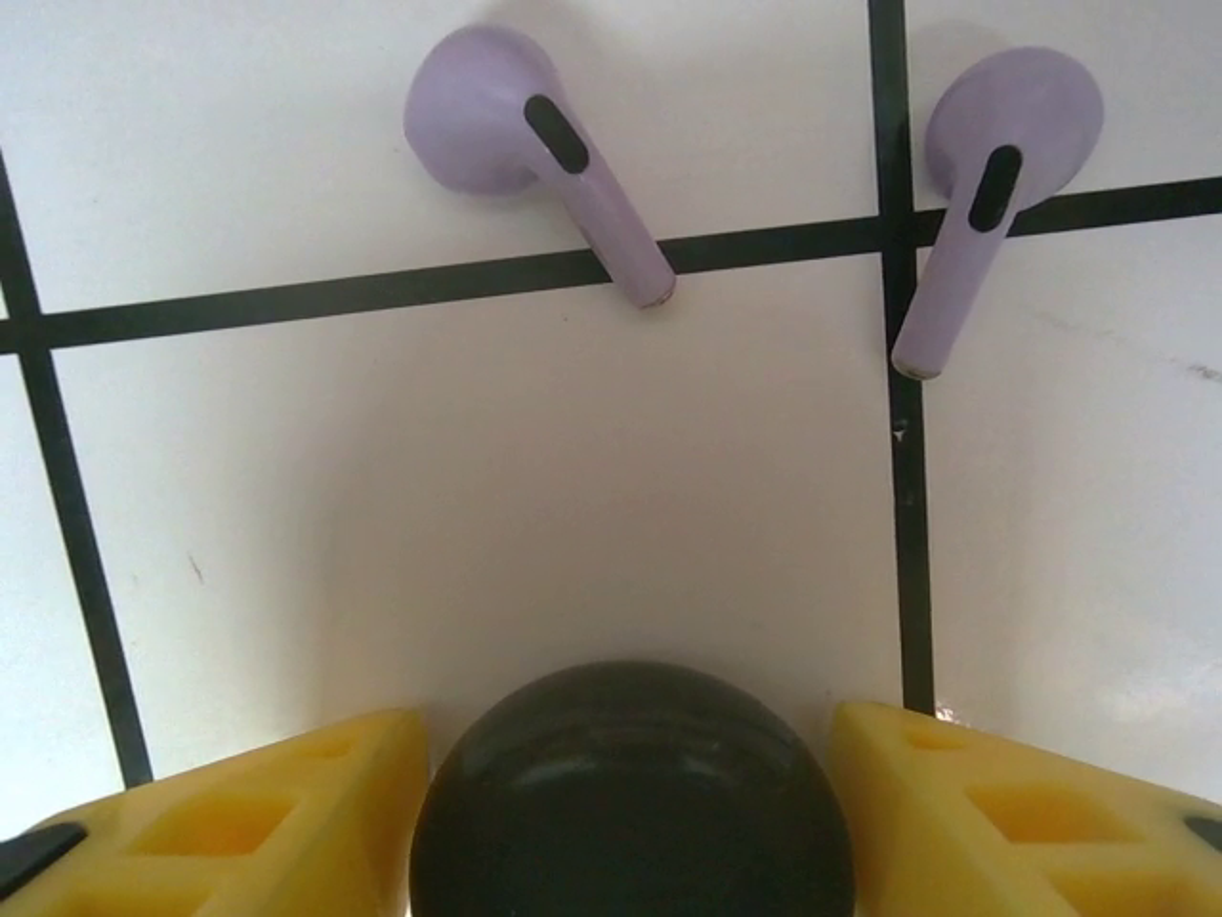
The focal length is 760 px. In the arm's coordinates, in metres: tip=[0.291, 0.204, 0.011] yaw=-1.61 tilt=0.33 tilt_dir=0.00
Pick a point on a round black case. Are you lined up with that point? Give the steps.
Round black case: at (631, 805)
Going straight down, the gripper lands at: (627, 744)
Offset right in the image ≈ 0.000 m
Offset up in the image ≈ 0.003 m
Image right, in the arm's axes = (cos(yaw), sin(yaw)) = (cos(-1.61), sin(-1.61)) = (-0.039, -0.999)
Image up, in the arm's axes = (-sin(yaw), cos(yaw)) = (0.999, -0.039)
Move = offset right * image right + offset up * image up = 0.000 * (-0.039, -0.999) + 0.003 * (0.999, -0.039) = (0.003, 0.000) m
New position = tip + move = (0.291, 0.204) + (0.003, 0.000) = (0.294, 0.204) m
Length of the move = sqrt(0.003^2 + 0.000^2) = 0.003 m
Lined up (within 0.02 m)? 0.003 < 0.02, so yes
